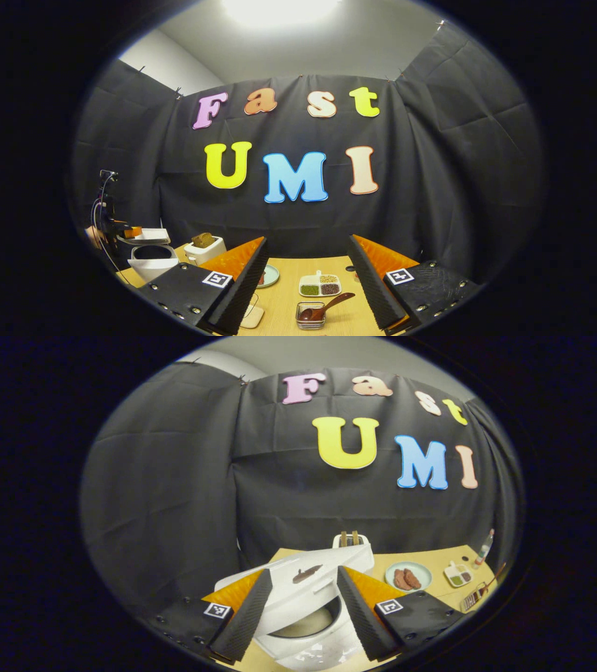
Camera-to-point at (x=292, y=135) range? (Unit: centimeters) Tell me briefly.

Estimated at 91 centimeters.

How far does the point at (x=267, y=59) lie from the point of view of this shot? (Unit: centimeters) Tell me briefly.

The camera is 192 centimeters from the point at (x=267, y=59).

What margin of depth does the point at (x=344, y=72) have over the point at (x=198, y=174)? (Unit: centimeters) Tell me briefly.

Around 113 centimeters, I think.

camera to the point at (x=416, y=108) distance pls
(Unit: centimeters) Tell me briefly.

The point at (x=416, y=108) sits about 72 centimeters away.

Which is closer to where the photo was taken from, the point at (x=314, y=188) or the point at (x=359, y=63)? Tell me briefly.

Going with the point at (x=314, y=188).

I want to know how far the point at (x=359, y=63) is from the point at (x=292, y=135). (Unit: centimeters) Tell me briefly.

Estimated: 199 centimeters.

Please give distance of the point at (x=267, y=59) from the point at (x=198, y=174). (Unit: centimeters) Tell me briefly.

227 centimeters

